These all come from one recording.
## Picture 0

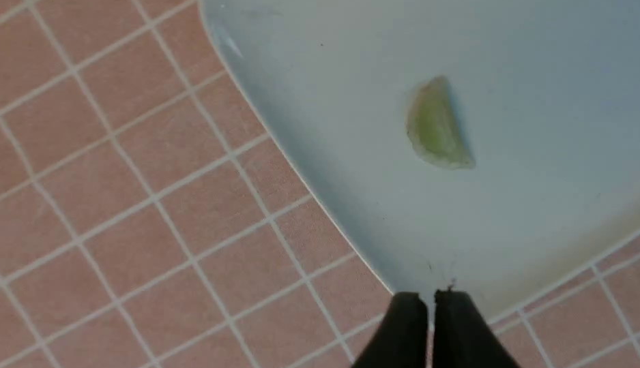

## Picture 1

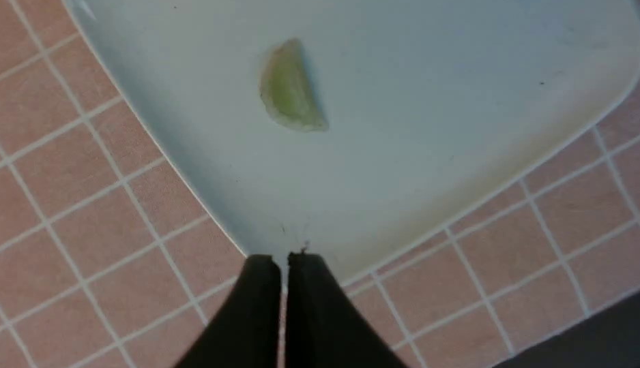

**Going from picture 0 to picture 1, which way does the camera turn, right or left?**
right

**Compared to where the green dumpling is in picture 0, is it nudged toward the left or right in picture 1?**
left

